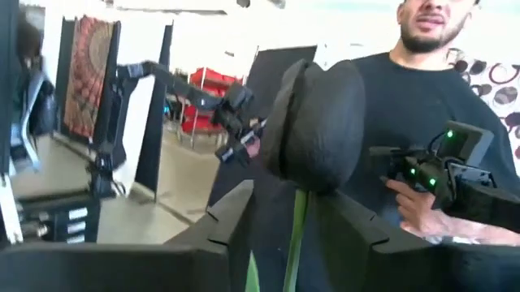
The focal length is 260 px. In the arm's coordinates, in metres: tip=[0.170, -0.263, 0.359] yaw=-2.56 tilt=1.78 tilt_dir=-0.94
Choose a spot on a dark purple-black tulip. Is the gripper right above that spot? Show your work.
Dark purple-black tulip: pixel (313, 129)
Spot straight below the gripper: (286, 194)
Gap right in the image ≈ 0.003 m
Gap up in the image ≈ -0.009 m (as if seen from straight overhead; perspective puts the point's pixel above the landing spot)
Image right, in the arm's axes = (cos(yaw), sin(yaw)) = (cos(-2.56), sin(-2.56)) = (-0.836, -0.549)
Image up, in the arm's axes = (-sin(yaw), cos(yaw)) = (0.549, -0.836)
Move = gap right × image right + gap up × image up = 0.003 × (-0.836, -0.549) + (-0.009) × (0.549, -0.836) = (-0.007, 0.006) m
Target = tip + move = (0.170, -0.263) + (-0.007, 0.006) = (0.163, -0.257) m
Length of the move = √((-0.007)² + 0.006²) = 0.009 m
Lined up (within 0.02 m)? 0.009 < 0.02, so yes
